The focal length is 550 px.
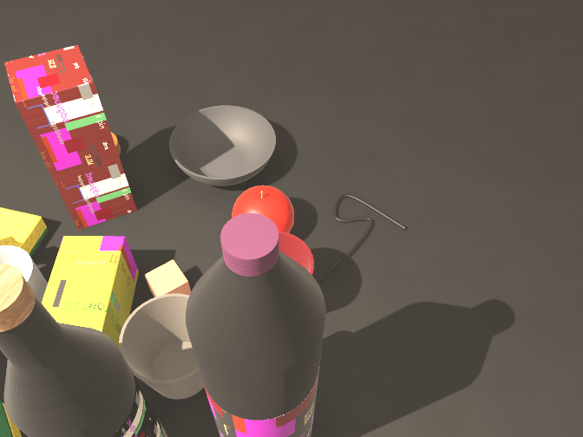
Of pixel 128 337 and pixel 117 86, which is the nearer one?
pixel 128 337

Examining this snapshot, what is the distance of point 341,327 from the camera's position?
23.34 inches

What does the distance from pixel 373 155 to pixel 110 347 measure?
484mm

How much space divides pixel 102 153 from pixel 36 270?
143mm

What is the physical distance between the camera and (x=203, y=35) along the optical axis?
925 mm

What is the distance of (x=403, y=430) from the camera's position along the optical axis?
1.724 ft

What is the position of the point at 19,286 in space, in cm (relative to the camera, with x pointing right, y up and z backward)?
(-13.5, -3.4, -27.4)

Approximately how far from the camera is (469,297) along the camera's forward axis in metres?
0.617

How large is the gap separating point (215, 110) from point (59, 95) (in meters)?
0.252

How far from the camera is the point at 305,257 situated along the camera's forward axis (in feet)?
1.841

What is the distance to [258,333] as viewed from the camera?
1.002 ft

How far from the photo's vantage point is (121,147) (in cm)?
75.9

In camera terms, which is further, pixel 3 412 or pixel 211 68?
pixel 211 68

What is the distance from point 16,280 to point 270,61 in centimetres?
68.0

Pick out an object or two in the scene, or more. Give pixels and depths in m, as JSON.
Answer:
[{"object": "bottle", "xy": [55, 365], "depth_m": 0.319}, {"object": "box", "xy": [71, 133], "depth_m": 0.566}]

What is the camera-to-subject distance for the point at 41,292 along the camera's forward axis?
557 mm

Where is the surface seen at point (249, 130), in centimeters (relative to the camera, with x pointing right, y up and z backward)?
(-5.8, 12.1, -75.4)

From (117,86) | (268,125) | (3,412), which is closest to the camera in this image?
(3,412)
